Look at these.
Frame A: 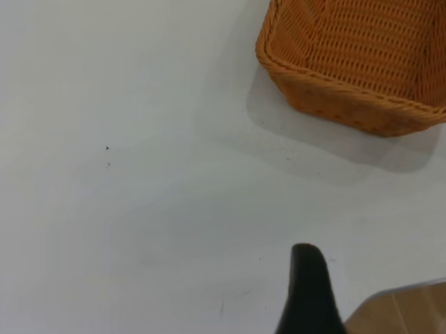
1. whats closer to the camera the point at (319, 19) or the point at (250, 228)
Should be the point at (250, 228).
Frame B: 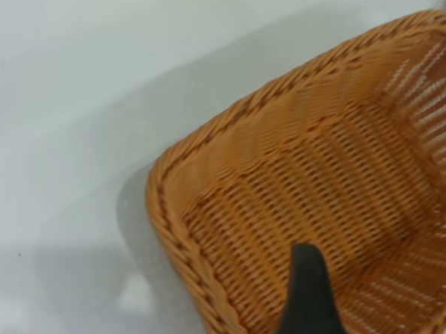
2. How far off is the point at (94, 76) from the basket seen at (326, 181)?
Around 21.0 centimetres, point to point.
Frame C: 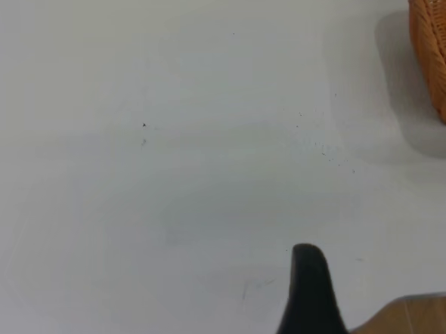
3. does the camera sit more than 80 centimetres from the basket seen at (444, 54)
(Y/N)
N.
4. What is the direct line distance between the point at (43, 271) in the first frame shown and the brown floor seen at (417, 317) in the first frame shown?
Estimated: 34.0 centimetres.
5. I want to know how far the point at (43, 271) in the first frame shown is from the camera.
Approximately 44.1 centimetres.
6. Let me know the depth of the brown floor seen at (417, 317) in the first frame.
40.0 centimetres from the camera.
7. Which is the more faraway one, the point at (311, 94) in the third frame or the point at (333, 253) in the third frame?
The more distant is the point at (311, 94) in the third frame.
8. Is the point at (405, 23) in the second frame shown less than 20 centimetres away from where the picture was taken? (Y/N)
N.
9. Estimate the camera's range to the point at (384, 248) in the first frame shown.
Approximately 43.0 centimetres.
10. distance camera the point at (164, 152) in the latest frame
The depth is 48.7 centimetres.
